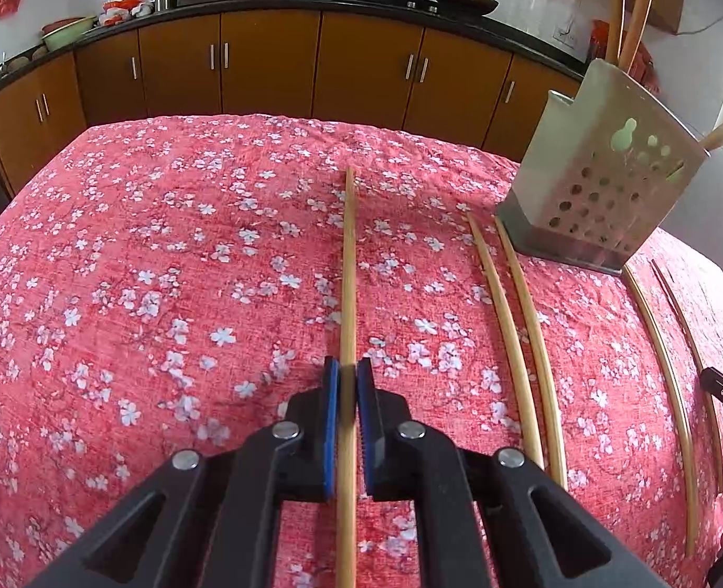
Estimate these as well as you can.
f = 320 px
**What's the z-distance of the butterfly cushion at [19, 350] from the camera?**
This image doesn't seem to have a butterfly cushion in it.

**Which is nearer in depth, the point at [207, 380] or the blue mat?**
I don't see any blue mat in this image.

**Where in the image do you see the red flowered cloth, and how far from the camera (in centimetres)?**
[138, 263], 14.7 centimeters

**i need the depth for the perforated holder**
16.1 centimeters

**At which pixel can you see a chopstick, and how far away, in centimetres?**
[349, 263], 16.9 centimeters

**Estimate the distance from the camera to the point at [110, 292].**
13.2 centimeters

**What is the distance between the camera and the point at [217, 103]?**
106.5 centimeters

